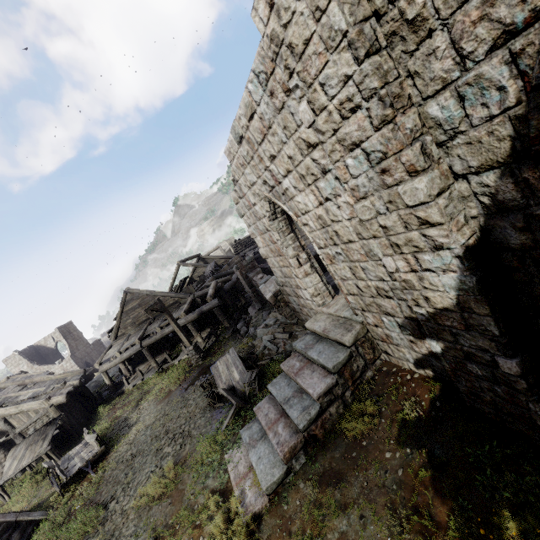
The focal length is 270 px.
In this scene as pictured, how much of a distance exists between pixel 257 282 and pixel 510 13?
45.7 feet

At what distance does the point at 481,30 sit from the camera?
2.24 meters

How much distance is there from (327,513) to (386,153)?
6480mm

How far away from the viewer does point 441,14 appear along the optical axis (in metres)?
2.39

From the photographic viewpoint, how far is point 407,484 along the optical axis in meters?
4.75

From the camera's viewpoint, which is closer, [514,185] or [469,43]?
[469,43]

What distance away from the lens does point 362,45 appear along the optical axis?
2.79 m

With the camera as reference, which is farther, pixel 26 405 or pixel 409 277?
pixel 26 405

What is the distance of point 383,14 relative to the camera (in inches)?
108

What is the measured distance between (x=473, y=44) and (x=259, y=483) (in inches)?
341

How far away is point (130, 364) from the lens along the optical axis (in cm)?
2300

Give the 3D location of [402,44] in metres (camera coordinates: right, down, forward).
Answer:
(1.36, -2.31, 2.76)

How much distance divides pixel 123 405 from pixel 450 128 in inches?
867

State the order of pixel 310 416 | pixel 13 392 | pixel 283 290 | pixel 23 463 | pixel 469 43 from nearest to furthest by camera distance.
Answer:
pixel 469 43
pixel 310 416
pixel 283 290
pixel 23 463
pixel 13 392

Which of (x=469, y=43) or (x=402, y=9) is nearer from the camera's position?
(x=469, y=43)

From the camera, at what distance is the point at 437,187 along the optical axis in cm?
306

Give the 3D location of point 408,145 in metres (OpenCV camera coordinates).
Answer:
(1.53, -1.37, 2.98)

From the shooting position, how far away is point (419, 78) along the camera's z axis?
282cm

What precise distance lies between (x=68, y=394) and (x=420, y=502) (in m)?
23.5

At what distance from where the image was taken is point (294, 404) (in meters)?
7.23

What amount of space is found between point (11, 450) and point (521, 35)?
26257 mm

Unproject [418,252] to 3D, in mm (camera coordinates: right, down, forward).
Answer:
(2053, -238, 3723)

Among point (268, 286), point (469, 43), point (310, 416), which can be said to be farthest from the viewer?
point (268, 286)
